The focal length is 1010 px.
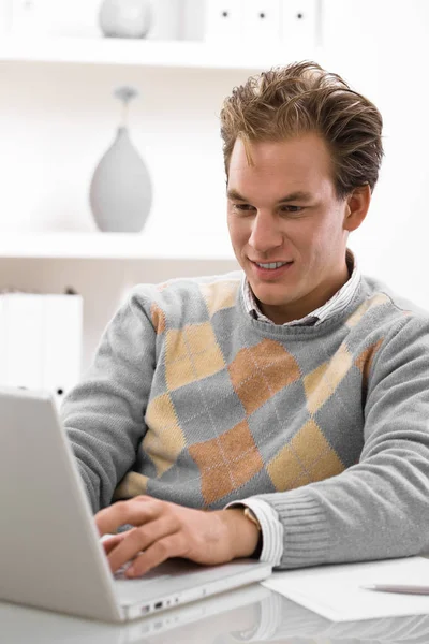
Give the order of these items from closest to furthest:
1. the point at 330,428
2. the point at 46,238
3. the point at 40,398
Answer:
the point at 40,398
the point at 330,428
the point at 46,238

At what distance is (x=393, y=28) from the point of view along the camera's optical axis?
276cm

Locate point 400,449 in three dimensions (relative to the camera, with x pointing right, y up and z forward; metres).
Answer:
(0.22, -0.15, 1.22)

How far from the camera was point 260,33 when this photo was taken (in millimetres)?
2576

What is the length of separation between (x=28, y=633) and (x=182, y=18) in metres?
2.17

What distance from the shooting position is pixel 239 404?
146cm

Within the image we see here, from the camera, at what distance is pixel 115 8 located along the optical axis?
2.59 metres

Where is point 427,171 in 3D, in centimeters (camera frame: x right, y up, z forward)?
(59, 42, 279)

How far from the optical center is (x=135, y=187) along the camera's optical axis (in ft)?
8.55

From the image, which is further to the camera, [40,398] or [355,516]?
[355,516]

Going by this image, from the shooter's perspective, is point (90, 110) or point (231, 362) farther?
point (90, 110)

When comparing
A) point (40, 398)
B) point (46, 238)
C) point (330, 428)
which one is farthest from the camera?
point (46, 238)

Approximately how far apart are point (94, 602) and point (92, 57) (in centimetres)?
196

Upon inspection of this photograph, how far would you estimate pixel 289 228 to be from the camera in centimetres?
143

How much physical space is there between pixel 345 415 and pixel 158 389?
0.96 feet

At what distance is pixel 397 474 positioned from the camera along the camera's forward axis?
1.18m

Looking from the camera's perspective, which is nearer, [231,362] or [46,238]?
[231,362]

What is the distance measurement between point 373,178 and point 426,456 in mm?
521

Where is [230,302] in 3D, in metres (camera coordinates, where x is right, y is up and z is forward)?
(0.02, 0.03, 1.59)

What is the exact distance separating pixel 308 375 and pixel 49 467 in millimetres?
674

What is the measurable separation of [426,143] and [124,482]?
5.44ft

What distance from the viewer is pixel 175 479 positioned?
1.43 metres

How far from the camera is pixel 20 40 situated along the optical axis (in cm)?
256
